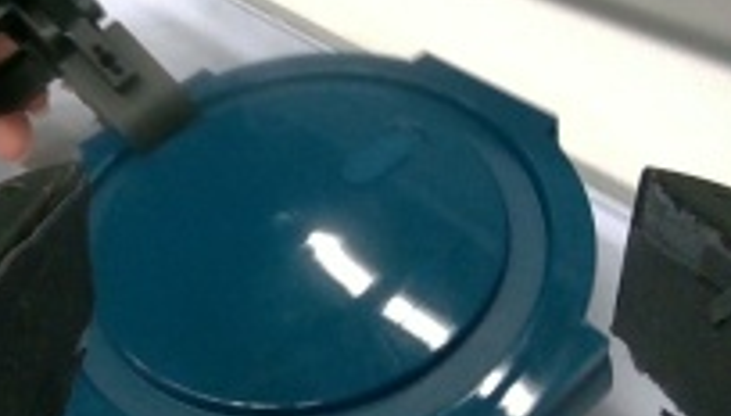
| closer to viewer the dark blue clip-on lid near [327, 249] vs pixel [309, 19] | The dark blue clip-on lid near [327, 249]. |
| closer to viewer pixel [456, 346] vs pixel [689, 206] | Pixel [689, 206]. |
| closer to viewer pixel [59, 95] vs pixel [388, 209] | Pixel [388, 209]. |
